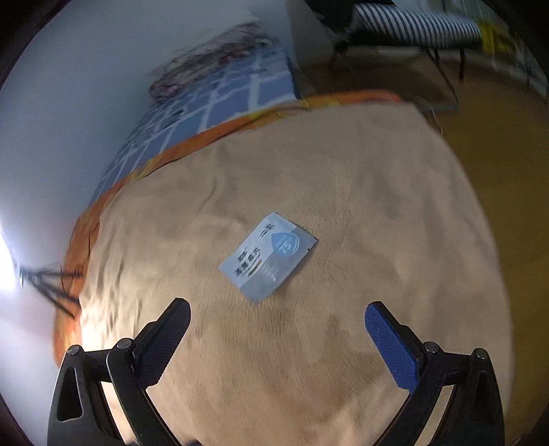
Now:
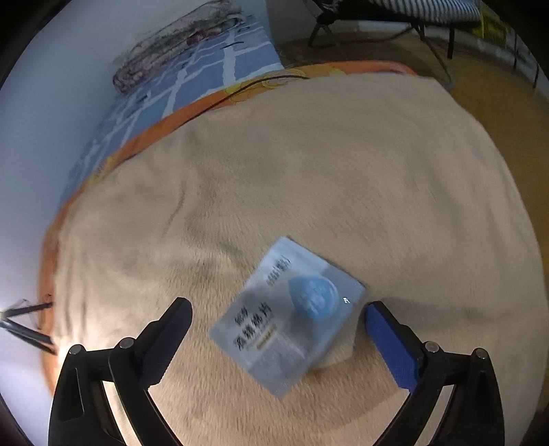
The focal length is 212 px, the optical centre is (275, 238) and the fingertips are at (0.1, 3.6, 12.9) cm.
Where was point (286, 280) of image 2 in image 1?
[270, 234]
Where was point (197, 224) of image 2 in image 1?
[222, 205]
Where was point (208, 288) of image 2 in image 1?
[225, 240]
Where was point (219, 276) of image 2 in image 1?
[232, 233]
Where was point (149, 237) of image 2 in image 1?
[187, 214]
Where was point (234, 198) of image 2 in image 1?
[248, 191]
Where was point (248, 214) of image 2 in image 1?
[255, 200]
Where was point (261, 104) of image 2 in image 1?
[272, 130]
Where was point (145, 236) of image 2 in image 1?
[184, 213]
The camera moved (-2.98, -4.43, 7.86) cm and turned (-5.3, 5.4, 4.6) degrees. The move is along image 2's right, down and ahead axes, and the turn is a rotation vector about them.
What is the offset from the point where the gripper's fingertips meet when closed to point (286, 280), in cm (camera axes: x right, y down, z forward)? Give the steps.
Same point in image 1: (270, 234)
Lens distortion: small
With the camera's turn undone = (270, 234) rotated by (5.3, -5.4, -4.6) degrees = (249, 215)
Parallax in y = 215 - 280 = -65 px
Pixels from centre = 215 - 238 = -23 px
Depth = (focal length * move down - pixels from centre * move ahead) / parallax = (212 * (-4.43) - (-23) * 7.86) / (-65) = (-939.16 - (-180.78)) / (-65) = -758.38 / (-65) = 11.7 cm
Right of the camera = (x - centre x) * depth / focal length = (286 - 275) * 11.7 / 212 = 0.6 cm
Down from the camera = (y - centre y) * depth / focal length = (280 - 238) * 11.7 / 212 = 2.3 cm
Offset = (right, down, depth) - fingertips = (0.6, 2.3, 11.7) - (0.1, 3.6, 12.9) = (0.5, -1.3, -1.2) cm
Would closing now pinch that exact spot? maybe
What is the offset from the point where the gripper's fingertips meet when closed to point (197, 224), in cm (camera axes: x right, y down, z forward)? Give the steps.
Same point in image 1: (222, 205)
Lens distortion: small
With the camera's turn undone = (222, 205) rotated by (5.3, -5.4, -4.6) degrees = (196, 189)
Parallax in y = 189 - 224 = -35 px
Pixels from centre = 189 - 238 = -49 px
Depth = (focal length * move down - pixels from centre * move ahead) / parallax = (212 * (-4.43) - (-49) * 7.86) / (-35) = (-939.16 - (-385.14)) / (-35) = -554.02 / (-35) = 15.8 cm
Right of the camera ~ -6.1 cm
Down from the camera ~ -1.1 cm
Offset = (right, down, depth) - fingertips = (-6.1, -1.1, 15.8) - (0.1, 3.6, 12.9) = (-6.2, -4.7, 2.9) cm
Would closing now pinch that exact spot? no
